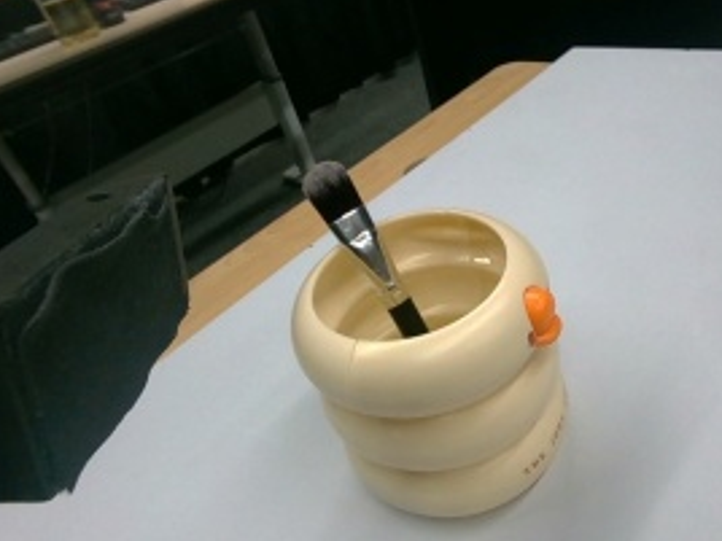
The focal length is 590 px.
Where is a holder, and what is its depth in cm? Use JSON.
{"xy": [435, 359], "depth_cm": 19.6}
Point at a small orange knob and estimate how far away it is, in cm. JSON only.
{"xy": [542, 310], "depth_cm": 20.6}
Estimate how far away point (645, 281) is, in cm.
33.4
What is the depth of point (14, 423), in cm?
6.1
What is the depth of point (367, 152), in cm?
214.2
